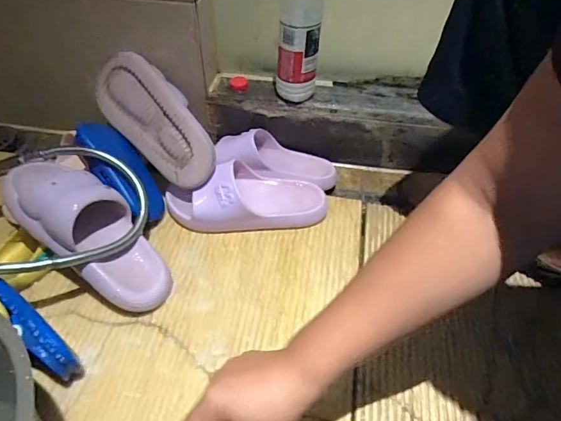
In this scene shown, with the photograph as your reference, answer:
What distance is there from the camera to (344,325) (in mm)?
351

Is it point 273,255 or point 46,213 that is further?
point 273,255

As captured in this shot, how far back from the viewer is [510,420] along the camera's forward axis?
48.9cm

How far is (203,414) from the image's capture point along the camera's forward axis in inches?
14.40

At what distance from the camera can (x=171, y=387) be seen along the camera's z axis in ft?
1.601

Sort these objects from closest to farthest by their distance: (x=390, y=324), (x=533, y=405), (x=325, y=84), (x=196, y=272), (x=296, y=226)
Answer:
(x=390, y=324) → (x=533, y=405) → (x=196, y=272) → (x=296, y=226) → (x=325, y=84)

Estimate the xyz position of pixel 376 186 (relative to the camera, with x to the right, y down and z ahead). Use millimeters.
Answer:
(161, -41, 743)

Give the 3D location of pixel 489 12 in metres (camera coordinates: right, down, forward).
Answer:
(0.203, -0.194, 0.432)

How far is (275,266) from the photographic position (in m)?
0.607

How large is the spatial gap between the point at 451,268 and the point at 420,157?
425 mm

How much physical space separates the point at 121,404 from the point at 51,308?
170 millimetres

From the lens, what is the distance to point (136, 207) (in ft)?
2.008

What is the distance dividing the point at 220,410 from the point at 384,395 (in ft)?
0.722

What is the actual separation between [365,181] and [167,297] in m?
0.391

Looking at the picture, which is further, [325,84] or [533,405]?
[325,84]

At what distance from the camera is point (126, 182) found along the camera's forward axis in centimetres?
60.3

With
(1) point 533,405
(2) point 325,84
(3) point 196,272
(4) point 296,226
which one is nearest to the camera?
(1) point 533,405

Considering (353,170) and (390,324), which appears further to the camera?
(353,170)

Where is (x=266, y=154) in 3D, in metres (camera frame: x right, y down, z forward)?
(-0.026, -0.097, 0.726)

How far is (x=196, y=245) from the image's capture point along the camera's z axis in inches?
24.73

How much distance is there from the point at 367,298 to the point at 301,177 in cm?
37.2

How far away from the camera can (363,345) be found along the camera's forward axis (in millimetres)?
344

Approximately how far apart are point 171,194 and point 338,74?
334 millimetres
